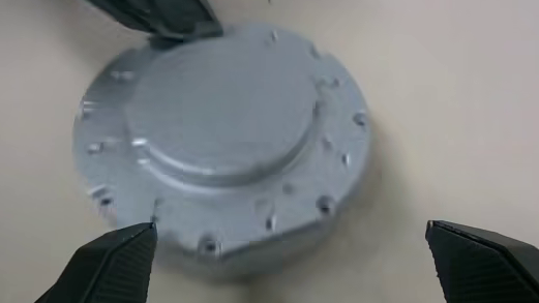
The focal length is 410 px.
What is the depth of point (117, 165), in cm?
12.4
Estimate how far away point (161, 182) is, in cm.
12.1
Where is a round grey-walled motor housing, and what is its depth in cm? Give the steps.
Position in the image: (230, 139)
Edges: (87, 186), (368, 121)
Apparent size = √((368 − 87)² + (186 − 121)²) = 288 px
Physical size ≈ 9.1 cm
Depth = focal length × physical size ÷ apparent size = 410 × 9.1 ÷ 288 = 13.0 cm
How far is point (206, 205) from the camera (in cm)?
11.8
